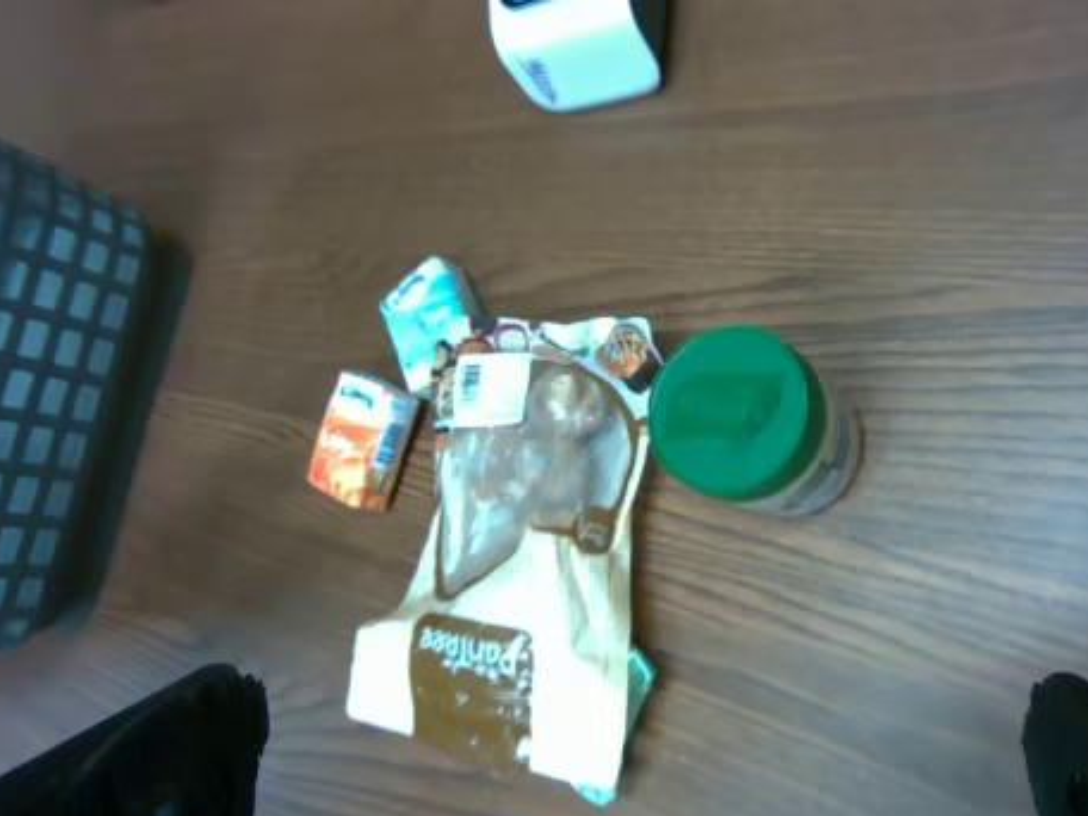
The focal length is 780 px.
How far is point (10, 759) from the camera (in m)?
0.617
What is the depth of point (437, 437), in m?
0.424
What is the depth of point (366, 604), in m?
0.466
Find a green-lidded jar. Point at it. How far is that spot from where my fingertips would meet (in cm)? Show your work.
Where the fingertips would meet: pixel (657, 710), depth ≈ 9.5 cm
Green-lidded jar: pixel (752, 425), depth ≈ 28.4 cm
Forward = object depth - fingertip depth = 28.4 - 9.5 = 18.9 cm
Right of the fingertips ≈ 3.4 cm
Down from the fingertips ≈ -3.5 cm
Total distance = sqrt(forward^2 + right^2 + down^2) = sqrt(18.9^2 + 3.4^2 + (-3.5)^2) = 19.5 cm
